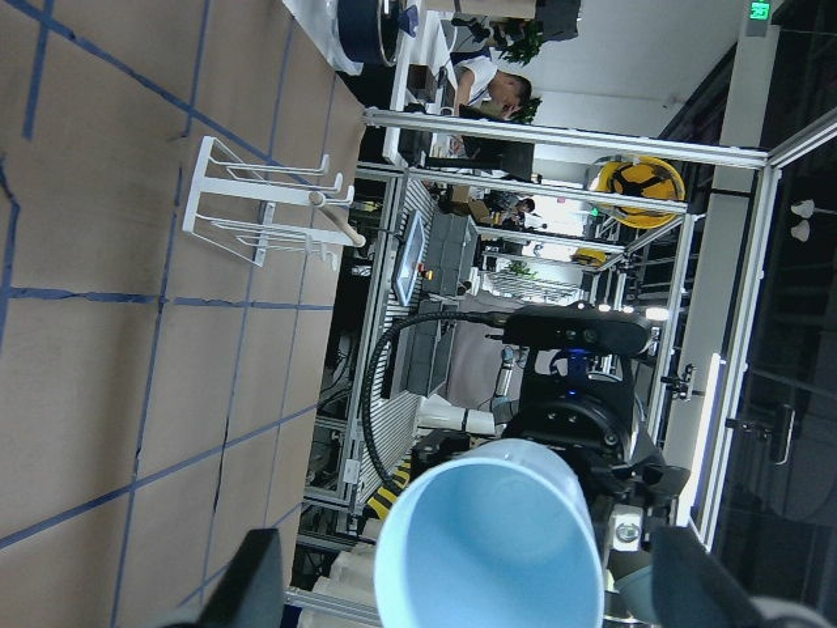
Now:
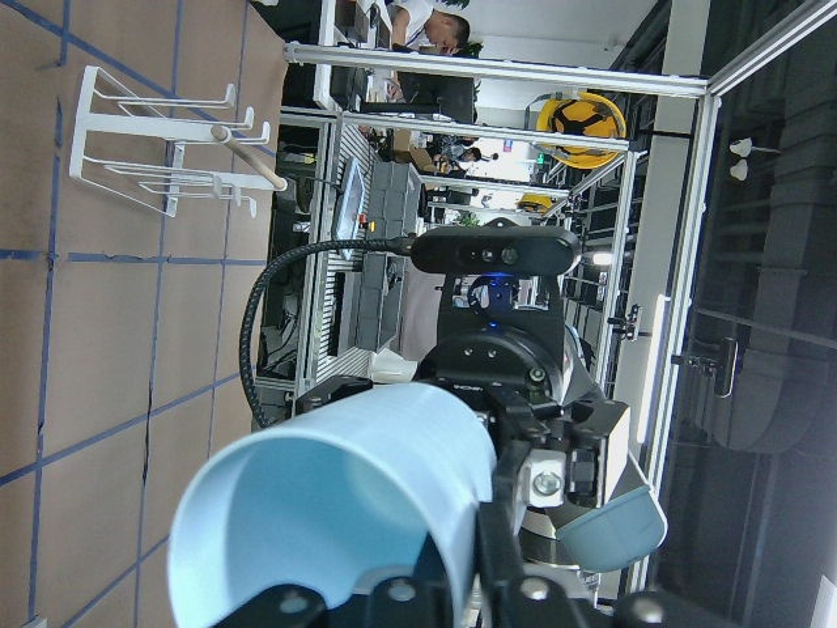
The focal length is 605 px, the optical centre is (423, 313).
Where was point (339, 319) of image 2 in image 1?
[393, 363]
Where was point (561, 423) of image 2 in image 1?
[633, 483]
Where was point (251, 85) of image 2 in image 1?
[334, 148]
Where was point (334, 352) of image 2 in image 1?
[386, 395]
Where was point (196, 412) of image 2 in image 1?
[263, 446]
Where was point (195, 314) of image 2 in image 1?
[270, 354]
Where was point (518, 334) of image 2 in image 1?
[594, 402]
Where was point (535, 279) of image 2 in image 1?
[611, 356]
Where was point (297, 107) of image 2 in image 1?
[367, 162]
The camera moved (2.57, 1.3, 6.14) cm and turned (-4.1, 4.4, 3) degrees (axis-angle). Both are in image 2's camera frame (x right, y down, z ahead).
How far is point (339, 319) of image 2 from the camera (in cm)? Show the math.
Same point in image 1: (393, 363)
Lens distortion: small
With the camera's turn undone = (393, 363) rotated by (4.1, -4.4, -3) degrees = (348, 323)
Disparity in x = 348 − 339 = 9 px, too small to triangulate
Depth by eye ≈ 211.7 cm
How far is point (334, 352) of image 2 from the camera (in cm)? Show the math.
Same point in image 1: (386, 395)
Lens distortion: small
With the camera's turn undone = (386, 395) rotated by (4.1, -4.4, -3) degrees = (343, 355)
Disparity in x = 343 − 334 = 9 px, too small to triangulate
Depth by eye ≈ 210.7 cm
